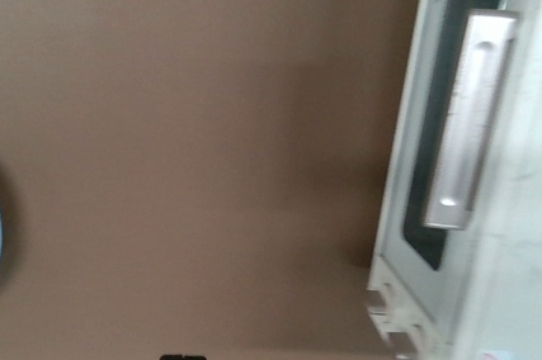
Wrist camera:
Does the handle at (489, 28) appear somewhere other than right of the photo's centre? no
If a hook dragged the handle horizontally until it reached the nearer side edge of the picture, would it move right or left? right
